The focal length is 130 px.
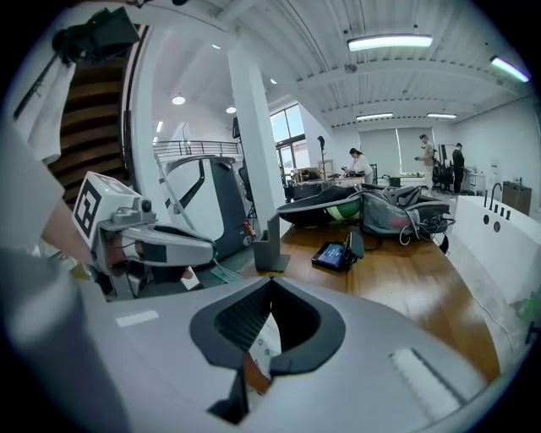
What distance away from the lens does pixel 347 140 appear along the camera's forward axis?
4.364m

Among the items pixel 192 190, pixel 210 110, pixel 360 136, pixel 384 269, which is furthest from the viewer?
pixel 210 110

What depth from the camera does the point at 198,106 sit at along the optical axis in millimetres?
4365

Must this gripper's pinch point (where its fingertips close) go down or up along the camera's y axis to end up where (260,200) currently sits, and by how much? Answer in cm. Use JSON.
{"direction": "up", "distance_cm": 18.6}

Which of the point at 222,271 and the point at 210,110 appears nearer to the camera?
the point at 222,271

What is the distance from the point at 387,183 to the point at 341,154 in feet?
7.032

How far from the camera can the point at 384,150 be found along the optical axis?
3.648m

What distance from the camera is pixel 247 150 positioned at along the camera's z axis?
1096 mm

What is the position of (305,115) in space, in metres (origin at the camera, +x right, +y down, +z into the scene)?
(1.530, -4.524, 4.854)

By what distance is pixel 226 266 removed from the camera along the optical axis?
3.667 feet

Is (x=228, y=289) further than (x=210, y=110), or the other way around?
(x=210, y=110)

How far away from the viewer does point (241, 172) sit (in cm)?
227.0

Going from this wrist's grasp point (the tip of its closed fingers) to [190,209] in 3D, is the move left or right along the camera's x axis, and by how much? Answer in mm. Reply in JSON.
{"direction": "left", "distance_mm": 696}

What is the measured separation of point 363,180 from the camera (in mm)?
2508

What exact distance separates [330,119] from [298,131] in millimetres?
1901

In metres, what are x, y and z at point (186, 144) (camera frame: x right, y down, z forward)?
(-3.892, -3.220, 4.746)

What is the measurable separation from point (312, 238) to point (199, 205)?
3.246 ft

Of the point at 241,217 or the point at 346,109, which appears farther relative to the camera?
the point at 346,109

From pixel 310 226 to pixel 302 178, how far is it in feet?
5.264

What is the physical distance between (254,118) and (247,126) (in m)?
0.104

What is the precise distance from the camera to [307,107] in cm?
261.7

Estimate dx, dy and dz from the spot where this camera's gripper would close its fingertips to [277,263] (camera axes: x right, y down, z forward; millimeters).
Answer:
(25, 96, 271)

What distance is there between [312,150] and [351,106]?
8.536 feet

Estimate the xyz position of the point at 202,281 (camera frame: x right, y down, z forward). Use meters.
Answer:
(-0.610, 0.583, 0.968)

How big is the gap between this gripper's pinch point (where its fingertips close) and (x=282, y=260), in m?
0.302

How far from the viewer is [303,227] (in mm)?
609

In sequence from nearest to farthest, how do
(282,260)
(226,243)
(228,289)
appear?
(228,289) < (282,260) < (226,243)
